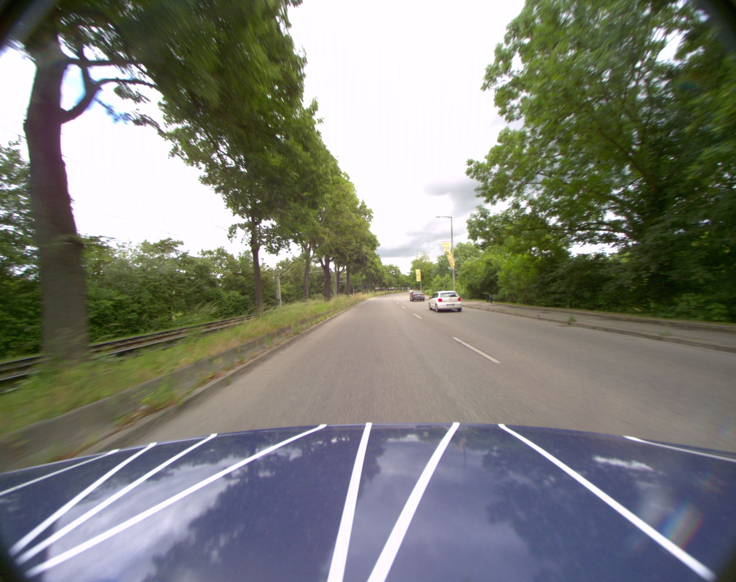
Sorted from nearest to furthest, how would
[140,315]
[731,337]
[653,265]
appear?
[731,337]
[653,265]
[140,315]

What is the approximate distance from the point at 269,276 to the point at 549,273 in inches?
1473

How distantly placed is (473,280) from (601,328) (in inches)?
742

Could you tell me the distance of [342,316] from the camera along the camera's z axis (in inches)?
691

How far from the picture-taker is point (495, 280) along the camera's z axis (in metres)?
24.8

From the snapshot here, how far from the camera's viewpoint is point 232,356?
218 inches

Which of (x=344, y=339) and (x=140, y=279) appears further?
(x=140, y=279)

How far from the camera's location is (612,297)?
40.9ft

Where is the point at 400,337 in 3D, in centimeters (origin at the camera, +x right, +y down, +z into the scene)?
(107, 148, 883)

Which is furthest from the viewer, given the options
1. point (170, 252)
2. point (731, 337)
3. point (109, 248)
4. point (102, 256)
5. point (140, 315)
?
point (170, 252)

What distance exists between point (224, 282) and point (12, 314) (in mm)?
20665

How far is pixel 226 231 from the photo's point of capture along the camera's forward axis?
9836 mm

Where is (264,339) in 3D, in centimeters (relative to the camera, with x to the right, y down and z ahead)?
(-307, 133, 756)

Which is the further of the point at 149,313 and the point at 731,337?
the point at 149,313

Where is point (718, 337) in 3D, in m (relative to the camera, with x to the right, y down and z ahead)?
(9.14, 1.14, 6.76)

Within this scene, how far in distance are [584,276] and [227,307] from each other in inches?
1274

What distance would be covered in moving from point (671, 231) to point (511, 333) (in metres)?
7.33

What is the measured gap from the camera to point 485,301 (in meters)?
23.8

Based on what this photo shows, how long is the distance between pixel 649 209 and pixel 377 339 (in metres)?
13.7

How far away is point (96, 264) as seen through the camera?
509cm

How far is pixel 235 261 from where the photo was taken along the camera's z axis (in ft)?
114

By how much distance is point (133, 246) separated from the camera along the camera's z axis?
19.6 m

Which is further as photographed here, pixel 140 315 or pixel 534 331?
pixel 140 315
